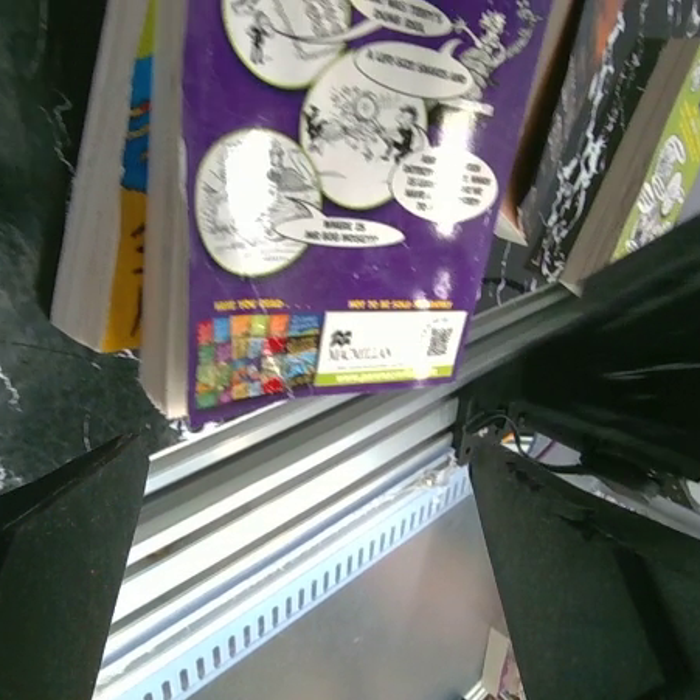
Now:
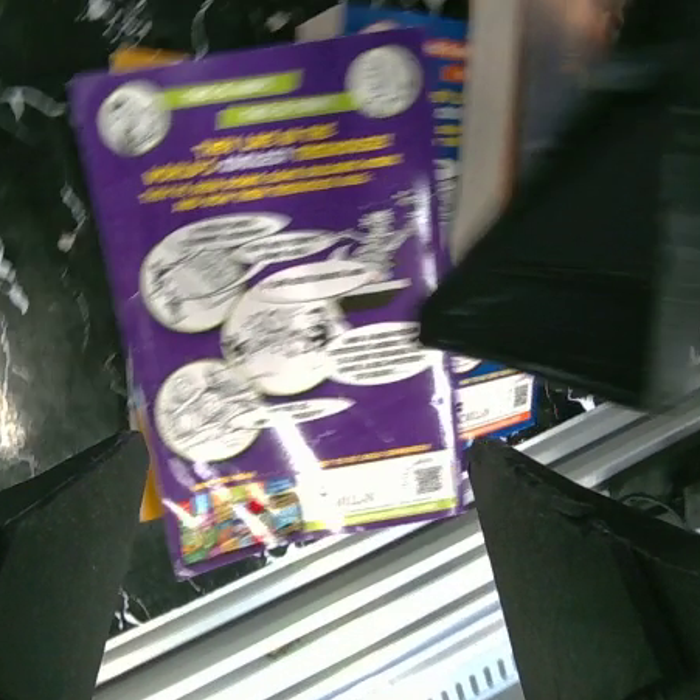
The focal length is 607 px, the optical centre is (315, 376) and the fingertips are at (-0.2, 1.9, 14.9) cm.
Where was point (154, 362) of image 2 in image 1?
[211, 110]
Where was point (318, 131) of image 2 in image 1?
out of view
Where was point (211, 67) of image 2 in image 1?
out of view
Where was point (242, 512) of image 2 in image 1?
[259, 351]
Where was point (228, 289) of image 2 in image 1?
[331, 41]
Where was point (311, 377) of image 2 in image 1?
[377, 193]
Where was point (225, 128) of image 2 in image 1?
out of view
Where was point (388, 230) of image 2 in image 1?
[498, 41]
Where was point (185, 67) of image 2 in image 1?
out of view
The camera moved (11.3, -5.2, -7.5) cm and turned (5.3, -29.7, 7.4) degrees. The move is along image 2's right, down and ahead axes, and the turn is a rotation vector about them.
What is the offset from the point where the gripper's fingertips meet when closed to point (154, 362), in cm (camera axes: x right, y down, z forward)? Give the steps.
In image 1: (211, 110)
Lens distortion: small
Without the rotation = (211, 110) rotated by (-5.3, 29.7, -7.4) degrees = (502, 162)
Shift in x = 502 − 154 = 348 px
Pixels from centre = 502 − 315 = 187 px
Depth = (focal length × move right − pixels from centre × move ahead) / shift = (607 × 11.3 − 187 × (-7.5)) / 348 = (6859.1 − (-1402.5)) / 348 = 8261.6 / 348 = 23.7 cm
Right of the camera = (x − centre x) × depth / focal length = (154 − 315) × 23.7 / 607 = -6.3 cm
Down from the camera = (y − centre y) × depth / focal length = (362 − 376) × 23.7 / 607 = -0.5 cm
From the fingertips = (right, down, depth) − fingertips = (-6.3, -0.5, 23.7) − (-0.2, 1.9, 14.9) = (-6.1, -2.4, 8.8) cm
Between the fingers? no
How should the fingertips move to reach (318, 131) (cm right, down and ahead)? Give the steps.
In image 1: out of view, so can't triangulate
Estimated depth ≈ 22.0 cm
Right of the camera = (x − centre x) × depth / focal length = (318 − 315) × 22.0 / 607 = 0.1 cm
Down from the camera = (y − centre y) × depth / focal length = (131 − 376) × 22.0 / 607 = -8.9 cm
From the fingertips = (right, down, depth) − fingertips = (0.1, -8.9, 22.0) − (-0.2, 1.9, 14.9) = (0.3, -10.8, 7.1) cm
Between the fingers? no
